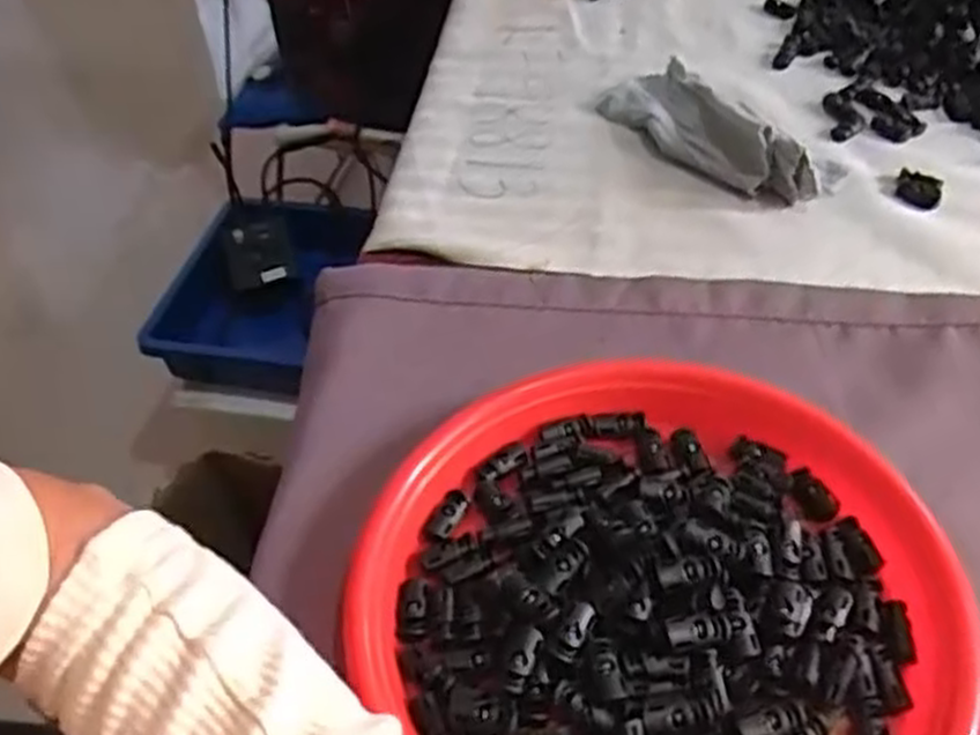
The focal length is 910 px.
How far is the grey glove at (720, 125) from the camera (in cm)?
63.3
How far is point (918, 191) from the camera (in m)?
0.60
